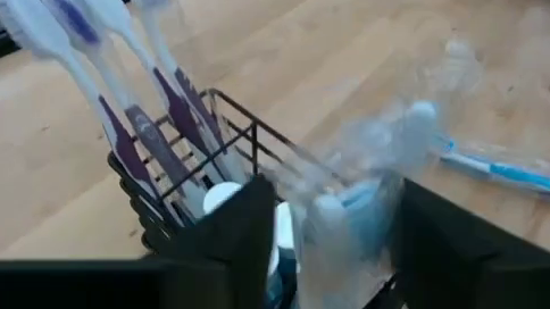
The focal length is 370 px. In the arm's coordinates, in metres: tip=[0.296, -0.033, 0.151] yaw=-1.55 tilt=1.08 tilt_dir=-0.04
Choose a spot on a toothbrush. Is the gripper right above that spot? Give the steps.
Toothbrush: at (38, 33)
Where the gripper would land: (288, 282)
Gap right in the picture ≈ -0.107 m
Gap up in the picture ≈ 0.058 m
Picture right, in the arm's axes = (cos(yaw), sin(yaw)) = (cos(-1.55), sin(-1.55)) = (0.021, -1.000)
Picture up, in the arm's axes = (-sin(yaw), cos(yaw)) = (1.000, 0.021)
Move = gap right × picture right + gap up × picture up = -0.107 × (0.021, -1.000) + 0.058 × (1.000, 0.021) = (0.056, 0.108) m
Goal = tip + move = (0.296, -0.033) + (0.056, 0.108) = (0.352, 0.075) m
Distance to move = √(0.056² + 0.108²) = 0.122 m
Lined up (within 0.02 m)? 0.122 ≥ 0.02, so no
